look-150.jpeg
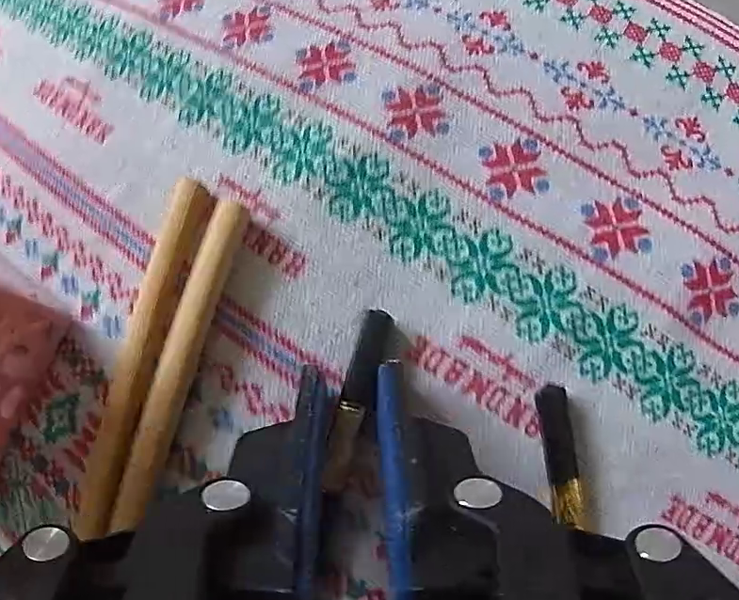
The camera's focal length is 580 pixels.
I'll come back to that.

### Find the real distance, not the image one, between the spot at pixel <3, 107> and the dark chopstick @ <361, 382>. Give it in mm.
148 mm

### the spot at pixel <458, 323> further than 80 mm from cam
yes

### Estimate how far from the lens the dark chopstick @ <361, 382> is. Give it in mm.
125 mm

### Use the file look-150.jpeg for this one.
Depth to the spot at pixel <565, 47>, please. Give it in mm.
139 mm

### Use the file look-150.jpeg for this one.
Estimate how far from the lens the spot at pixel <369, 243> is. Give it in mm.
134 mm

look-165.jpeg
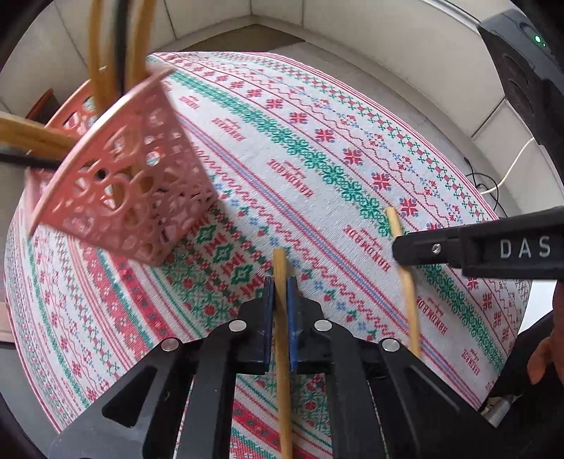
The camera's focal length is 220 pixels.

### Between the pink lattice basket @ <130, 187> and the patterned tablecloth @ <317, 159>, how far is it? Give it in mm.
104 mm

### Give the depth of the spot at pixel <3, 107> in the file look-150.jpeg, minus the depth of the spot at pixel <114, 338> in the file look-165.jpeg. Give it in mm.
66 mm

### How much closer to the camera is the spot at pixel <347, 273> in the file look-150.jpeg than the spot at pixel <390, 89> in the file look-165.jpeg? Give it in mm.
408 mm

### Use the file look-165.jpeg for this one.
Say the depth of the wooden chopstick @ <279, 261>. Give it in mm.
105 mm

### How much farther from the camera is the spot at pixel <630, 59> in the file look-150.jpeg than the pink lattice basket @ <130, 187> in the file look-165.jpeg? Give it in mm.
74 mm

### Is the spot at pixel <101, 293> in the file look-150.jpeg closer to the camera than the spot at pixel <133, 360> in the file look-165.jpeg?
no

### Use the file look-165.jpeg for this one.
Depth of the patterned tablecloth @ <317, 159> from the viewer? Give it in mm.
128 mm

